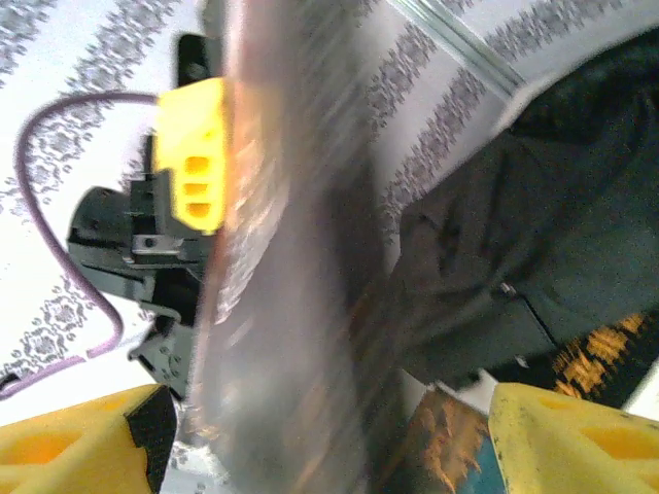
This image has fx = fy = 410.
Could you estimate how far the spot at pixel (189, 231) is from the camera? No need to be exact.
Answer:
18 cm
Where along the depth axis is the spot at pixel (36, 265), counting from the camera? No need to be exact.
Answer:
63 cm
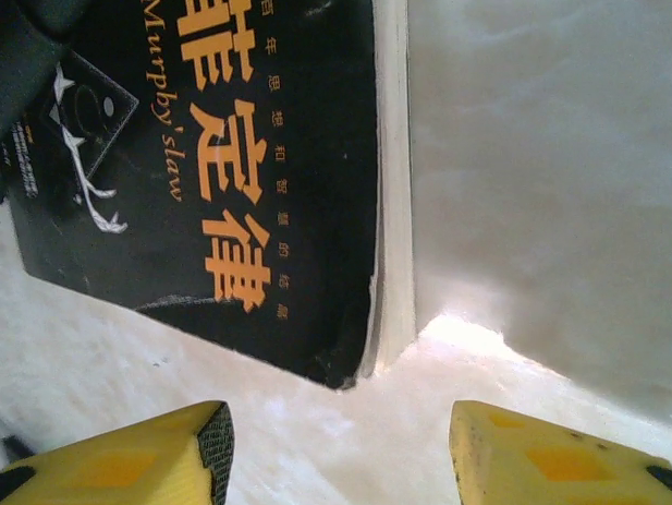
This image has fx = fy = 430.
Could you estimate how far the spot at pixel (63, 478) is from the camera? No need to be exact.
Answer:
6 cm
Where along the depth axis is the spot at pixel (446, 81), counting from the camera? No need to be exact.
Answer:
10 cm
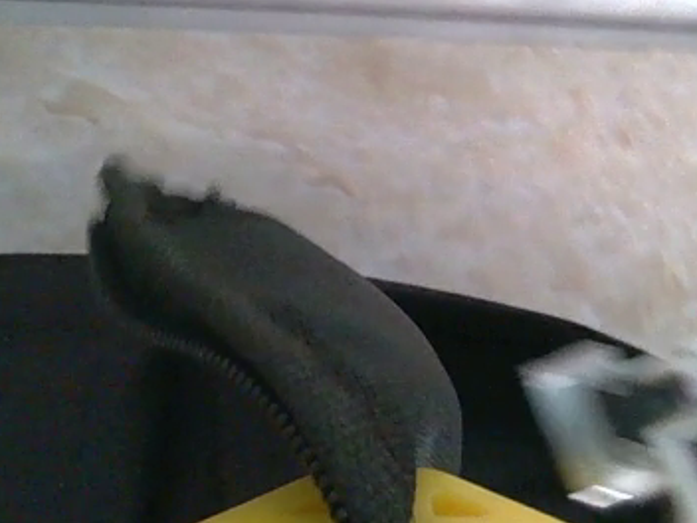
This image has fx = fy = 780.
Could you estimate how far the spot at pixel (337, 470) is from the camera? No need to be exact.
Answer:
7 cm
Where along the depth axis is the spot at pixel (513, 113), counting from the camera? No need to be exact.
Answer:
54 cm
